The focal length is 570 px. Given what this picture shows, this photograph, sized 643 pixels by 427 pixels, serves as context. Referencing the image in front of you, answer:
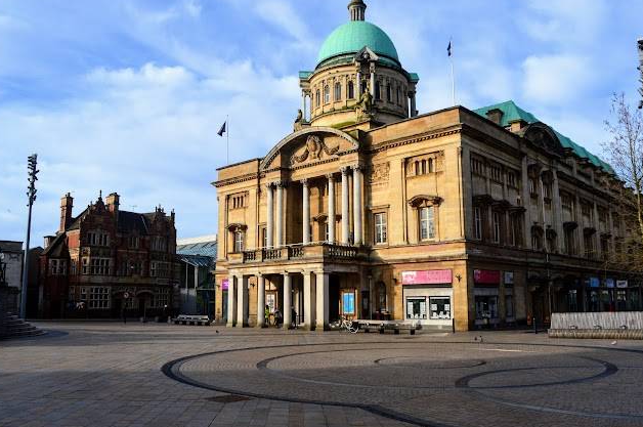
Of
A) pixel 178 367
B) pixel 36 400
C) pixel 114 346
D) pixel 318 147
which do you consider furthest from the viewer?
pixel 318 147

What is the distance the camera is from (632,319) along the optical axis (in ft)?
101

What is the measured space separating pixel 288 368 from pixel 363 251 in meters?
26.7

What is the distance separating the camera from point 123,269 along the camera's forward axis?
76.4 metres

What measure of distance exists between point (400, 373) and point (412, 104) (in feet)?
156

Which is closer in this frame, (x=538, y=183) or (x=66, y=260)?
(x=538, y=183)

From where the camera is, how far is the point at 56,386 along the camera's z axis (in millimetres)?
14166

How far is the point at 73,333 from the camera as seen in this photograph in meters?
38.5

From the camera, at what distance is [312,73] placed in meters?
62.3

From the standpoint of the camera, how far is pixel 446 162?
4130cm

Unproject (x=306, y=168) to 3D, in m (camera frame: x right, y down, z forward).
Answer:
(-1.31, -3.98, 50.33)

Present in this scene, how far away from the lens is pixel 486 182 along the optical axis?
143 feet

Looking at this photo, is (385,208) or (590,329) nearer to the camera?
(590,329)

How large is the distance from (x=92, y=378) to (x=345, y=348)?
13.0m

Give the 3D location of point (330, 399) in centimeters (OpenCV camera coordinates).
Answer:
(19, 412, 1265)

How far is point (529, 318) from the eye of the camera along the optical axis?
44.6 m

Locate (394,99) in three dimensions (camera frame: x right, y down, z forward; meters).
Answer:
(7.49, -11.64, 58.45)

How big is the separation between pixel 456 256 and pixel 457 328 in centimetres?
489

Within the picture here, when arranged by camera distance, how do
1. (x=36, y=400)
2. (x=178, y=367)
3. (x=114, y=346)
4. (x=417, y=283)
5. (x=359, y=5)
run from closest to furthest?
(x=36, y=400)
(x=178, y=367)
(x=114, y=346)
(x=417, y=283)
(x=359, y=5)

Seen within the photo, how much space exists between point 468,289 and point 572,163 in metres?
27.8

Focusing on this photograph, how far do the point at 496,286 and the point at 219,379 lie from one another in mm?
30951

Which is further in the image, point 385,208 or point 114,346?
point 385,208

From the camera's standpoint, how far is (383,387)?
14335 mm
